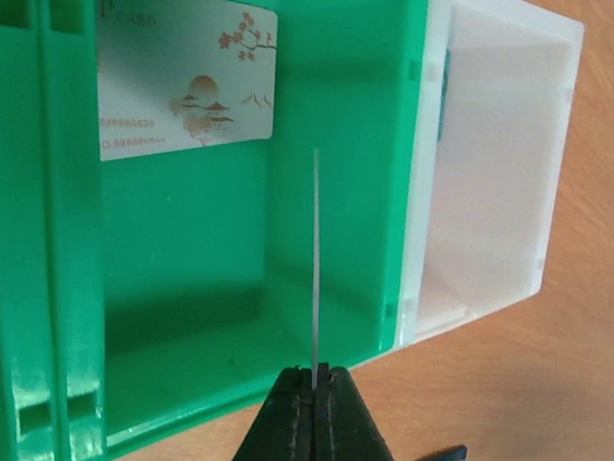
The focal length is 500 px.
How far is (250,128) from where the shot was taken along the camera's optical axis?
21.3cm

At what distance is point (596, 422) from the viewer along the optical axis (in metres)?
0.66

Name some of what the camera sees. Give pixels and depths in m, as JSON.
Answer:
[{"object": "green bin", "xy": [403, 109], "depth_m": 0.171}, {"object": "credit card", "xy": [316, 260], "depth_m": 0.208}]

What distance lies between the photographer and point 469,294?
0.30 m

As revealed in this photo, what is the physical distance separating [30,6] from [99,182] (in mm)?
37

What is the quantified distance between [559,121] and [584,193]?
0.27 metres

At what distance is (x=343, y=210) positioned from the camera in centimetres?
19.7

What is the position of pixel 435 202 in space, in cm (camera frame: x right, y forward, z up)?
(8.0, 30.8, 1.7)

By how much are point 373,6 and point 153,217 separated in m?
0.12

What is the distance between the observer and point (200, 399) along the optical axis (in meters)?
0.19

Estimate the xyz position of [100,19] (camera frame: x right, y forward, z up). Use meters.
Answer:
(-0.070, 0.165, 0.072)

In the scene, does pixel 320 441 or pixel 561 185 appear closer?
pixel 320 441

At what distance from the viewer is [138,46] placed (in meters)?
0.17

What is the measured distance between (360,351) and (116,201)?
4.41 inches

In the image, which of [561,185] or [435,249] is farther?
[561,185]

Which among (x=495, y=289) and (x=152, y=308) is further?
(x=495, y=289)

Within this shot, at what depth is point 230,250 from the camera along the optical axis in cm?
22.9

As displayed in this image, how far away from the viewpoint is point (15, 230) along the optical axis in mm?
104
